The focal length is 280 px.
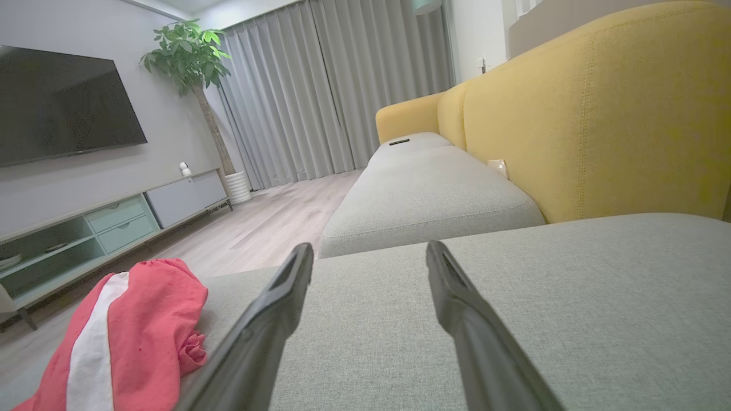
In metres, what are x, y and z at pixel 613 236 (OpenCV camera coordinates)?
(0.331, 0.010, 0.366)

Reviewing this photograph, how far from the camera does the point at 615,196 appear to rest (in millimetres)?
527

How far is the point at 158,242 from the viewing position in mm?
2533

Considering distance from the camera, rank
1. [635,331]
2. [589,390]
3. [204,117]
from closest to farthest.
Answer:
[589,390]
[635,331]
[204,117]

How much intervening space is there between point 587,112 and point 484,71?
6.266ft

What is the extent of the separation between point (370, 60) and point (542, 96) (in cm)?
333.1

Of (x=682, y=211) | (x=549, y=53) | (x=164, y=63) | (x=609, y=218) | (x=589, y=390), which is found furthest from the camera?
(x=164, y=63)

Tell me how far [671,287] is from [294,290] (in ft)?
1.177

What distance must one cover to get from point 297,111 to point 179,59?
1.381 metres

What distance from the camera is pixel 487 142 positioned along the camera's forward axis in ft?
3.616

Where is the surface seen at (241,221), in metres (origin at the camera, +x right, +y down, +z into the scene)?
(-1.148, -0.068, 2.606)

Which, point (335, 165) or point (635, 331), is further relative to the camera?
point (335, 165)

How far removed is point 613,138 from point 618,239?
0.837 ft

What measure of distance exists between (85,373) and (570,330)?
45.9 centimetres

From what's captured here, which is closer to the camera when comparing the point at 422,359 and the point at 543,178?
the point at 422,359

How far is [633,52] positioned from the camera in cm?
44.4

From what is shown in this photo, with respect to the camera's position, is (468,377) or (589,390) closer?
(468,377)

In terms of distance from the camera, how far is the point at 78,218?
1.713 m

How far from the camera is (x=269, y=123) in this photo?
12.567 ft

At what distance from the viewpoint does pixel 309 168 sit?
4.001m

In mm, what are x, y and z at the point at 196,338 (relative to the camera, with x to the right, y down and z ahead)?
(-194, 126, 319)

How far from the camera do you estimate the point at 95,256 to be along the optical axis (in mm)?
1792

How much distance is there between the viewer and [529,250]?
0.372m
